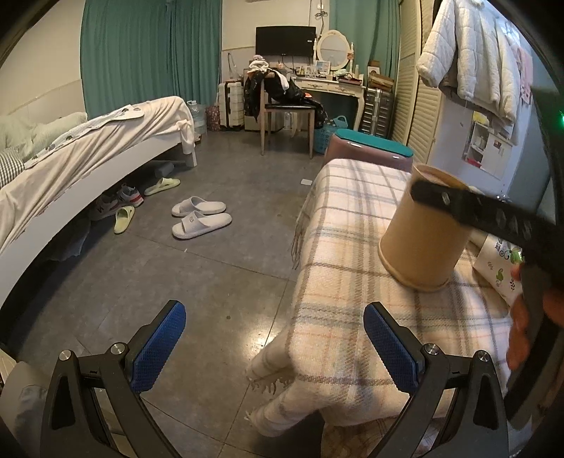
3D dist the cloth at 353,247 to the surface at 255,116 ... 180.9 cm.
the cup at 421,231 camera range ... 13.9 cm.
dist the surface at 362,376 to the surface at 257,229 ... 93.9 cm.
